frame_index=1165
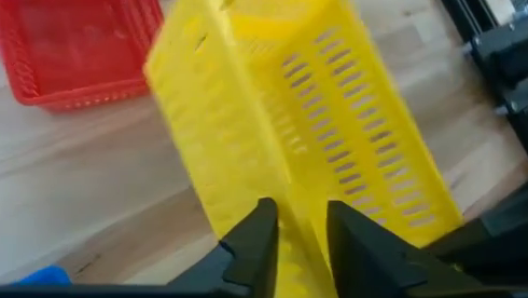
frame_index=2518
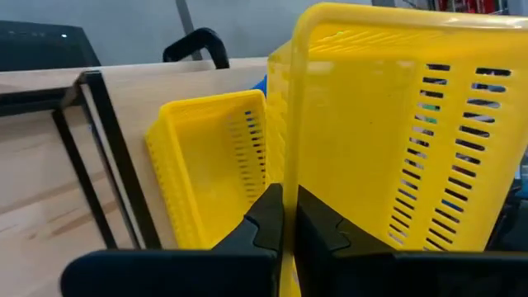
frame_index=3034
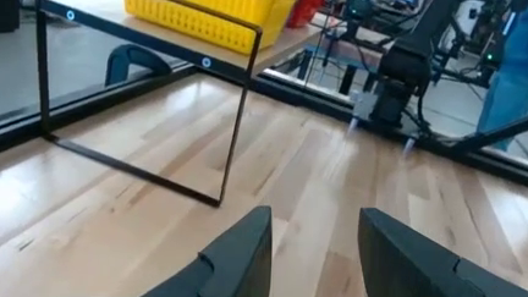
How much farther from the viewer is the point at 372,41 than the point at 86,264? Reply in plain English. Seen from the camera, the point at 372,41 lies further off than the point at 86,264 by about 146.2 cm.
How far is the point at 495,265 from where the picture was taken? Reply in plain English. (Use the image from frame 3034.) The point at 495,265 has a depth from the camera of 42.7 cm.
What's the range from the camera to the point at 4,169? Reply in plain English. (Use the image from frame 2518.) From the lens, the point at 4,169 is about 27.6 cm away.
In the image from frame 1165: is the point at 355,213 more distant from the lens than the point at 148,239 no
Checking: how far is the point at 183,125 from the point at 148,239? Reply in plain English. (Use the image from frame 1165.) From the point at 183,125 to the point at 148,239 it is 16.0 cm.
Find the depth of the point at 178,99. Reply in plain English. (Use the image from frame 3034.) From the lens, the point at 178,99 is about 62.1 cm away.
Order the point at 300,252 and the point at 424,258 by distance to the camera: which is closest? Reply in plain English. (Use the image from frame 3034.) The nearer to the camera, of the point at 300,252 and the point at 424,258, is the point at 424,258.
